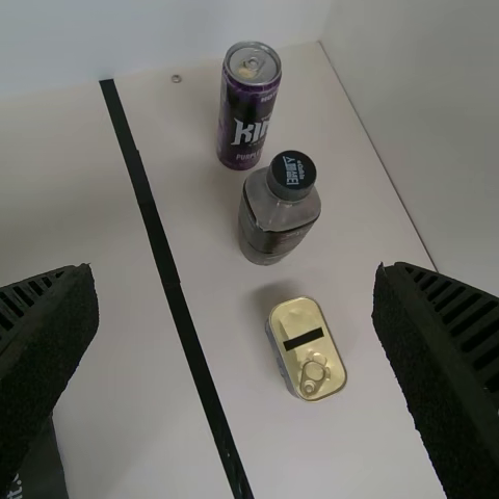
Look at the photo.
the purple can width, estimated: 5.3 centimeters
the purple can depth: 39.8 centimeters
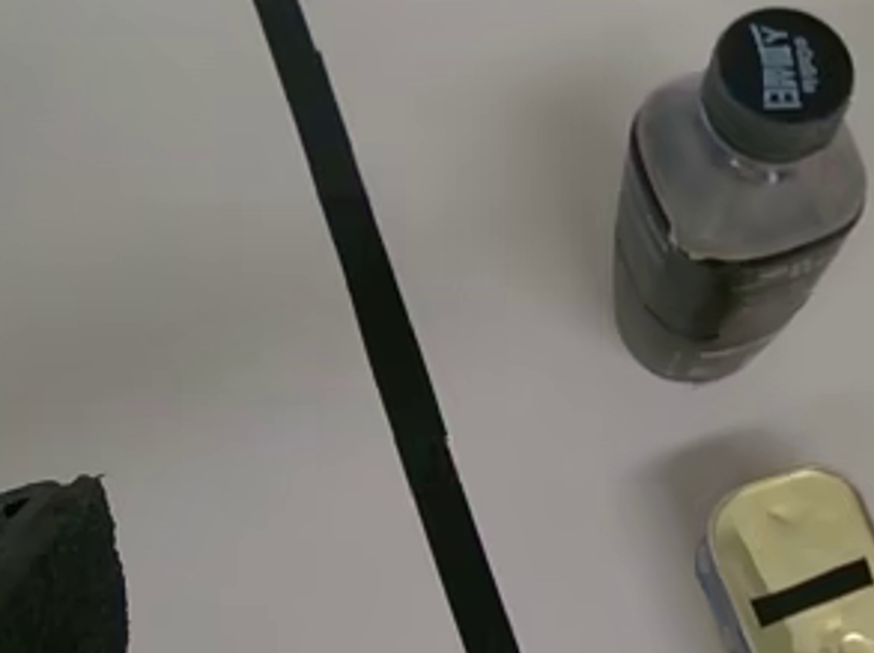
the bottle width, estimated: 7.5 centimeters
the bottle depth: 34.9 centimeters
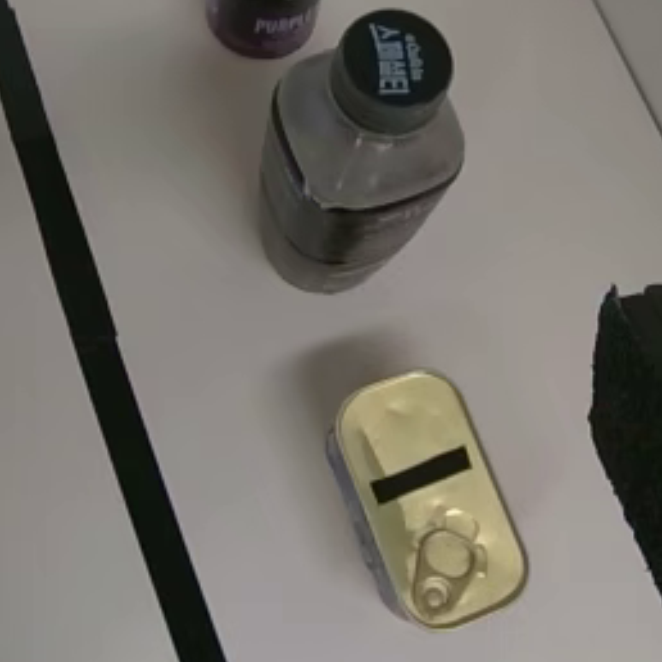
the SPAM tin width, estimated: 5.9 centimeters
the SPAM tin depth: 41.6 centimeters
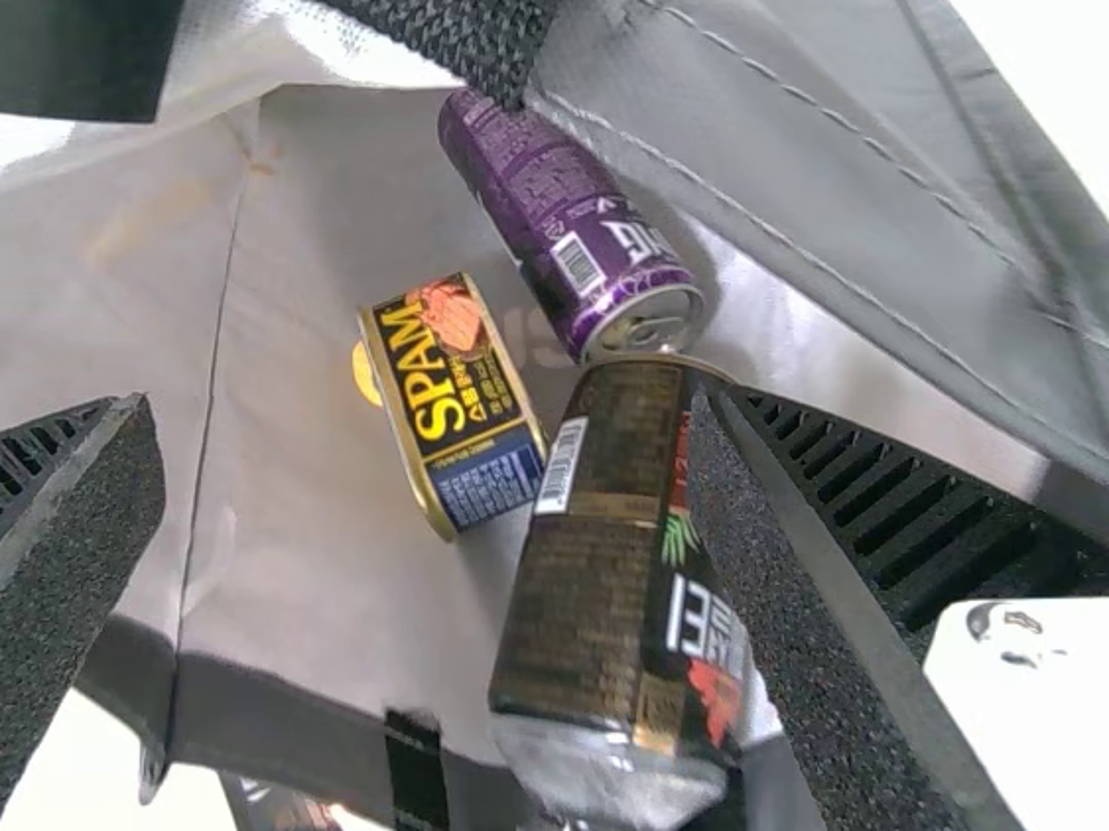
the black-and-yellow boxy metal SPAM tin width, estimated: 4.8 centimeters
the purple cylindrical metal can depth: 30.1 centimeters
